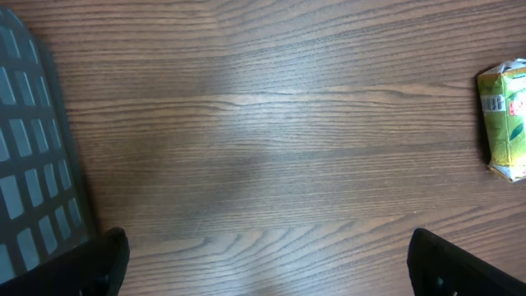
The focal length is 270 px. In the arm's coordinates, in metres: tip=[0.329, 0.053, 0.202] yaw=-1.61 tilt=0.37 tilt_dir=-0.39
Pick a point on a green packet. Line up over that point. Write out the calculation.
Green packet: at (501, 81)
Going straight down, the gripper lands at: (239, 157)
Offset right in the image: about 0.290 m
Offset up in the image: about 0.087 m
Image right, in the arm's axes = (cos(yaw), sin(yaw)) = (cos(-1.61), sin(-1.61)) = (-0.039, -0.999)
Image up, in the arm's axes = (-sin(yaw), cos(yaw)) = (0.999, -0.039)
Move = offset right * image right + offset up * image up = 0.290 * (-0.039, -0.999) + 0.087 * (0.999, -0.039) = (0.076, -0.293) m
Target = tip + move = (0.329, 0.053) + (0.076, -0.293) = (0.405, -0.240) m
Length of the move = sqrt(0.076^2 + (-0.293)^2) = 0.303 m
Lined up to begin with (within 0.02 m)? 0.303 >= 0.02, so no
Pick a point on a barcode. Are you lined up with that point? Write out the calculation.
Barcode: at (494, 102)
Going straight down, the gripper lands at: (239, 157)
Offset right in the image: about 0.294 m
Offset up in the image: about 0.066 m
Image right, in the arm's axes = (cos(yaw), sin(yaw)) = (cos(-1.61), sin(-1.61)) = (-0.039, -0.999)
Image up, in the arm's axes = (-sin(yaw), cos(yaw)) = (0.999, -0.039)
Move = offset right * image right + offset up * image up = 0.294 * (-0.039, -0.999) + 0.066 * (0.999, -0.039) = (0.054, -0.296) m
Target = tip + move = (0.329, 0.053) + (0.054, -0.296) = (0.383, -0.243) m
Length of the move = sqrt(0.054^2 + (-0.296)^2) = 0.301 m
Lined up (within 0.02 m)? 0.301 >= 0.02, so no
